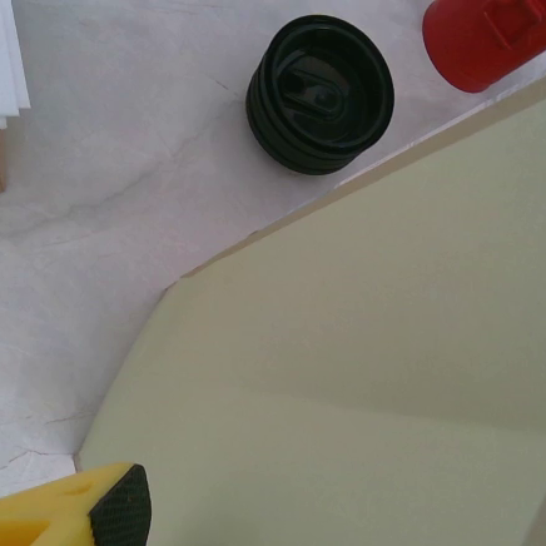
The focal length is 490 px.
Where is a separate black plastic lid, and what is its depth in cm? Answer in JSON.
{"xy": [319, 97], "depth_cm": 32.2}
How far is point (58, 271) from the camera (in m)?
0.277
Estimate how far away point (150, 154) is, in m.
0.309
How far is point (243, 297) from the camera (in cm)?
16.3
